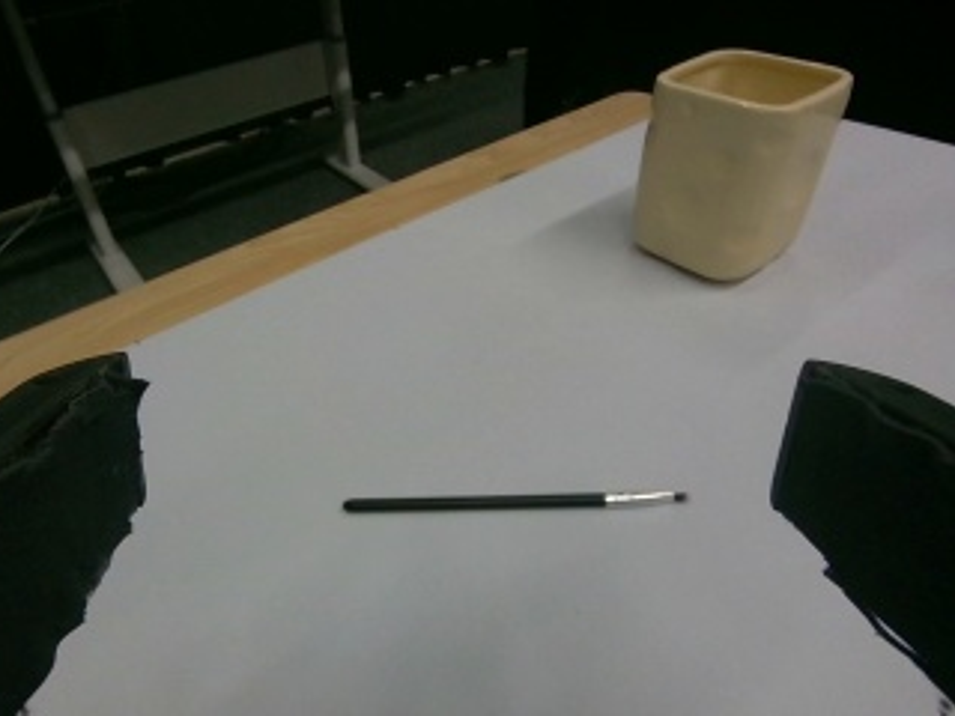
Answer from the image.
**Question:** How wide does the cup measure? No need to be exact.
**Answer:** 4 inches

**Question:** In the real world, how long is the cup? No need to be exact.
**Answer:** 6 inches

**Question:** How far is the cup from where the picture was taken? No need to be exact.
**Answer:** 15 inches

